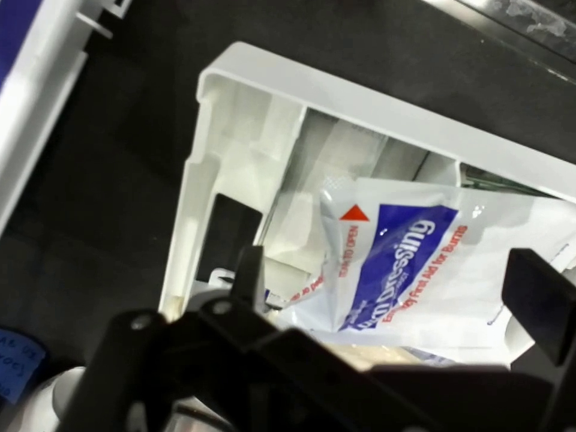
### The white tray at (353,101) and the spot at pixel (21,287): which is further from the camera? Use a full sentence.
Measured from the camera, the farther of the white tray at (353,101) and the spot at pixel (21,287) is the spot at pixel (21,287).

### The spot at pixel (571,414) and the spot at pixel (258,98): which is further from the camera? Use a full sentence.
Measured from the camera, the farther of the spot at pixel (571,414) and the spot at pixel (258,98) is the spot at pixel (258,98).

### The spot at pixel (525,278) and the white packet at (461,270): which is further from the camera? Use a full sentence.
Measured from the camera, the farther of the spot at pixel (525,278) and the white packet at (461,270) is the white packet at (461,270).

